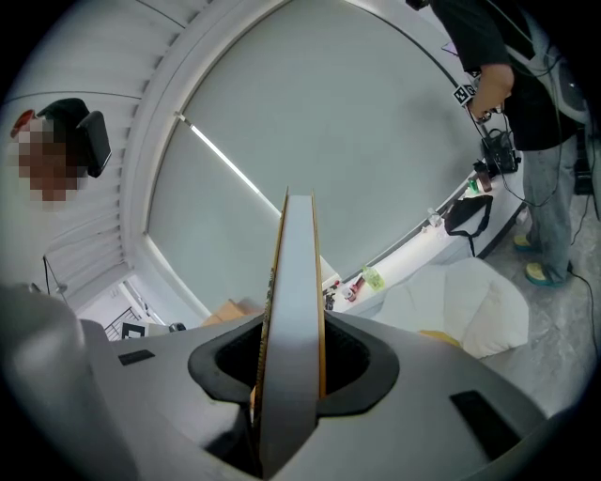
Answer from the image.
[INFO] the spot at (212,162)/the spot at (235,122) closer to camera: the spot at (235,122)
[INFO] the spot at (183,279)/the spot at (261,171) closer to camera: the spot at (261,171)
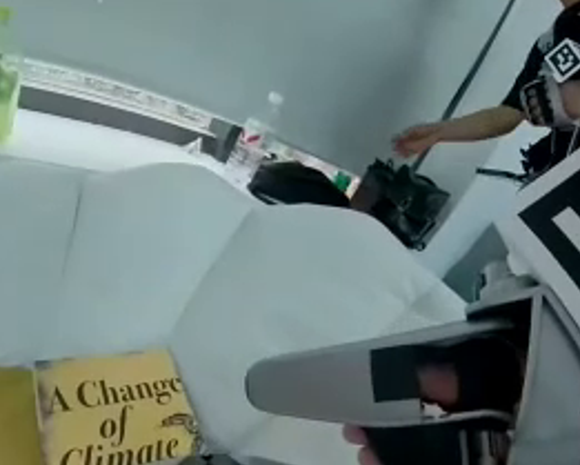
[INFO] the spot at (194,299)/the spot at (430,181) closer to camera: the spot at (194,299)
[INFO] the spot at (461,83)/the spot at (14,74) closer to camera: the spot at (14,74)
